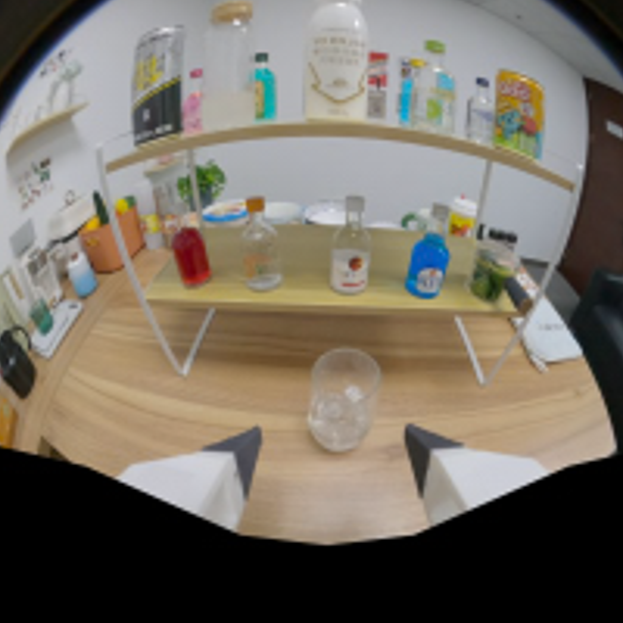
<question>Next, the distance between the dark green jar at (490,269) and the yellow packet at (518,113).</question>
<answer>About 6.8 inches</answer>
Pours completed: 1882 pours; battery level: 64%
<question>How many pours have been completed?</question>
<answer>A total of 1882 pours have been completed.</answer>
<question>Find the depth of the orange cap at (256,204).</question>
<answer>About 9.3 inches</answer>
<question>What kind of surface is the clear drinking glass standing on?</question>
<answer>The glass is standing on a light brown wooden tabletop.</answer>
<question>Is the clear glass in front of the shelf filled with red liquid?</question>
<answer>No, it isn't.</answer>
<question>Given the yellow packet at (518,113) and the dark green jar at (490,269), return the one farther from the camera.</question>
<answer>The dark green jar</answer>
<question>what is distance between the orange cap at (256,204) and the blue bottle at (428,263)</question>
<answer>About 6.9 inches</answer>
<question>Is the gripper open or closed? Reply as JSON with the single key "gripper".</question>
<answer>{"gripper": "open"}</answer>
